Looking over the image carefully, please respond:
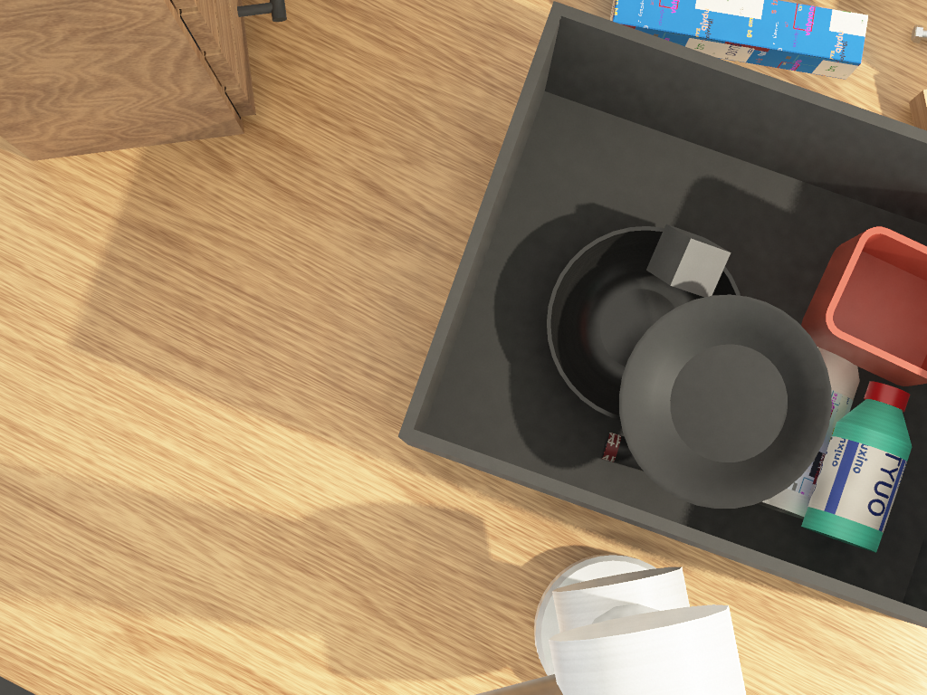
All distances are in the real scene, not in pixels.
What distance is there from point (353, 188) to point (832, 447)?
16.15 inches

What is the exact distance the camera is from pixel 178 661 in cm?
131.9

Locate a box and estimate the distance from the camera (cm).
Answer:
(755, 32), 130.5 cm

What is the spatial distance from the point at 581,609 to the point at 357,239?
36.5cm

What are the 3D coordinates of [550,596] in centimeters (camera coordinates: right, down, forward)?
(6.4, 18.4, 128.9)

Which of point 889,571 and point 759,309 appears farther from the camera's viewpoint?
point 889,571

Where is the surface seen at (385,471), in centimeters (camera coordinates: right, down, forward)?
(-6.0, 9.5, 133.0)

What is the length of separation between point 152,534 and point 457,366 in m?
0.264

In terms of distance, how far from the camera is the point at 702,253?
4.135ft

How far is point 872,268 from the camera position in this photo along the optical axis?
1292 millimetres

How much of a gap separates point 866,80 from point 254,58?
47.4 centimetres

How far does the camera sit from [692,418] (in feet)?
4.086

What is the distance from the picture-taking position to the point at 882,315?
129.0 cm

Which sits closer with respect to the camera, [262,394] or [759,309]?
[759,309]

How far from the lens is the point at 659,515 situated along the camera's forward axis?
4.349 feet

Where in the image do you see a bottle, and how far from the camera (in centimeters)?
(862, 470), 123.7 centimeters

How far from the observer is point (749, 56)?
1.336 metres

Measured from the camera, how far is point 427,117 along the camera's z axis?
1352mm
